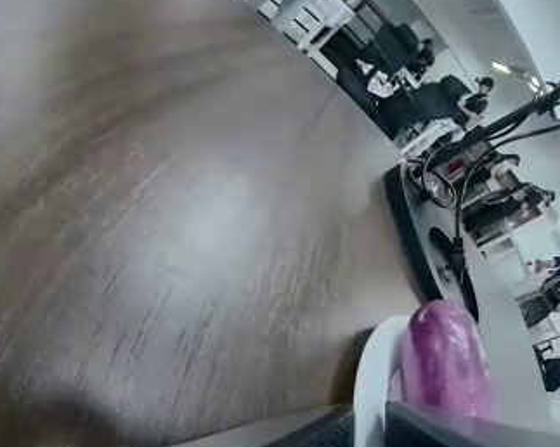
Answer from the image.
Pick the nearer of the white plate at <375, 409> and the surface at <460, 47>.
the white plate at <375, 409>
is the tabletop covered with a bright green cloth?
No, the tabletop is bare and has a brownish-grey wood-grain look.
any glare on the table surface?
Yes, there's a soft, pale patch of reflected light on the tabletop.
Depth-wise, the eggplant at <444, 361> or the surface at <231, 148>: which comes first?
the eggplant at <444, 361>
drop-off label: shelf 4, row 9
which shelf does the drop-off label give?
The label gives shelf 4.
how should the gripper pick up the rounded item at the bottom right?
Close gently around its sides and lift slowly so it doesn't get squashed or roll away.
